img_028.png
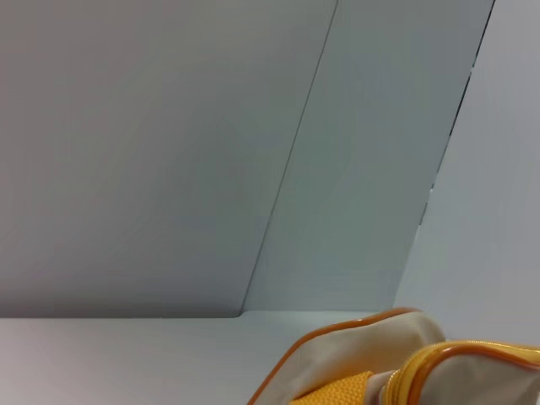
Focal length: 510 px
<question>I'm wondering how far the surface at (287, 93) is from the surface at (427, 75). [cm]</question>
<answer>33.0 cm</answer>
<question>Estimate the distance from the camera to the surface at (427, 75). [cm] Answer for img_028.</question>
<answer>83.9 cm</answer>
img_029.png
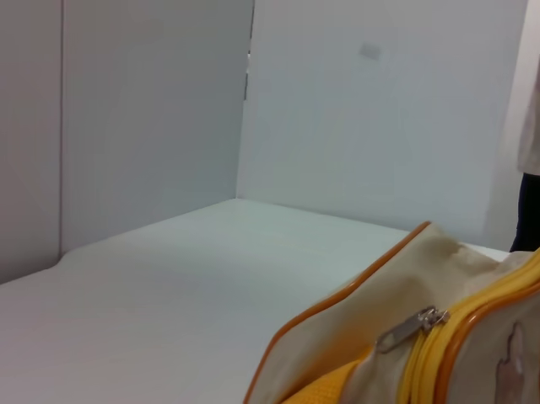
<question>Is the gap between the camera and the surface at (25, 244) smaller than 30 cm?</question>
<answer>Nope</answer>
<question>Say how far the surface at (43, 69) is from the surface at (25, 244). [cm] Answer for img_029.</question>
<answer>16.9 cm</answer>
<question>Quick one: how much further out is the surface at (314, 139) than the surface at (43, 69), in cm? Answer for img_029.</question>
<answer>35.4 cm</answer>
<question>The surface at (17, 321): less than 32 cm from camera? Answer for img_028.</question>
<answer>Nope</answer>
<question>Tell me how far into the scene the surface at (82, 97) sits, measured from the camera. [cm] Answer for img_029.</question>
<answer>53.8 cm</answer>
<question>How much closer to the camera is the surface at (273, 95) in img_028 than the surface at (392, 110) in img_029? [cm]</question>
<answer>18.2 cm</answer>
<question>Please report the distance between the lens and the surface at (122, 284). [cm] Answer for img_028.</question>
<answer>52.8 cm</answer>
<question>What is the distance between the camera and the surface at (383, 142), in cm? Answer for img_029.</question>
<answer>80.0 cm</answer>
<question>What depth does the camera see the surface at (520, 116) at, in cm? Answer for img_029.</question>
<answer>72.6 cm</answer>
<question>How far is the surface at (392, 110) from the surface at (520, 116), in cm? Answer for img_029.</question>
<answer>17.4 cm</answer>
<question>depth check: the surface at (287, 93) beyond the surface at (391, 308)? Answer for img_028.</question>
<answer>Nope</answer>
